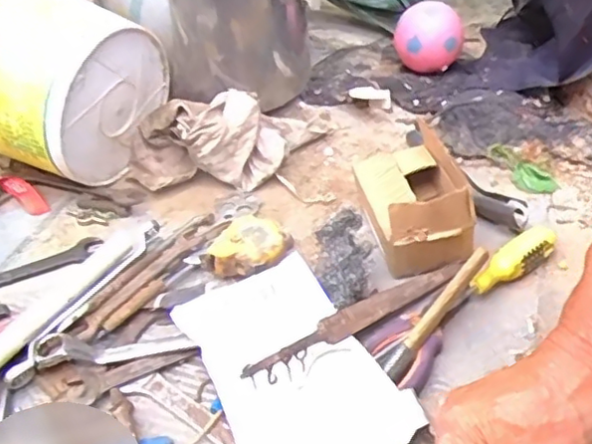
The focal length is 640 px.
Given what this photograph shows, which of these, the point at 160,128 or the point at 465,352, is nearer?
the point at 465,352

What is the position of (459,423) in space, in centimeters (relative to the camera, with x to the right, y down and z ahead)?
(8.1, 9.9, 31.4)

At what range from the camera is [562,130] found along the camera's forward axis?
743 mm

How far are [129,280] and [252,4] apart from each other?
39.0 cm

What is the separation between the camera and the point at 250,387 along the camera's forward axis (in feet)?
1.52

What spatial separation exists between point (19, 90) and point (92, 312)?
21.5cm

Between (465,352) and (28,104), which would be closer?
(465,352)

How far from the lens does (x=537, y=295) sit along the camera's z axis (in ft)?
1.87

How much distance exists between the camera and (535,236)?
1.953ft

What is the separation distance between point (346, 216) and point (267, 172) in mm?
168

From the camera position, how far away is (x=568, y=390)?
0.29 m

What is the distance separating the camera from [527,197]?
68.5cm

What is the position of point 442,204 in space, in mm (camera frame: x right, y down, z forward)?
(126, -15, 550)

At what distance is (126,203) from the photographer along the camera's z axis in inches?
25.57

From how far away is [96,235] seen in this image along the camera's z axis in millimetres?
634

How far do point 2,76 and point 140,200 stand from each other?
0.17 metres

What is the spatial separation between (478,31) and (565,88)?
276 mm

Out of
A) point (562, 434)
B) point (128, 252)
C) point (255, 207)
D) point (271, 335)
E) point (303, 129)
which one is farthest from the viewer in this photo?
point (303, 129)

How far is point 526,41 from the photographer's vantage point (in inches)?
36.15

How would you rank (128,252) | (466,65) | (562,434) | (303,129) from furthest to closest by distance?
1. (466,65)
2. (303,129)
3. (128,252)
4. (562,434)

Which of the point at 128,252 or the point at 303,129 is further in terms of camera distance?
the point at 303,129

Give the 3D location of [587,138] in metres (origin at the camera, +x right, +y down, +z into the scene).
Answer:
(0.333, -0.095, 0.724)

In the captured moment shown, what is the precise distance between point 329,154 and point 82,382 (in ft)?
1.24
